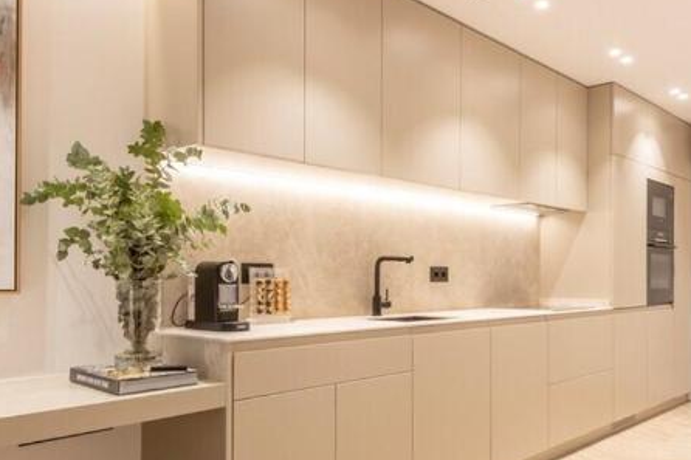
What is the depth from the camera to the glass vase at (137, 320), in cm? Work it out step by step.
Opposite edges: (138, 279), (136, 374)
Physical size across the line of sight ≈ 33.6 cm
Size in the image = √((138 - 136)² + (374 - 279)²) = 95 px
Focal length ≈ 670 px
Depth = focal length · physical size / size in the image = 670 · 33.6 / 95 = 237.0 cm
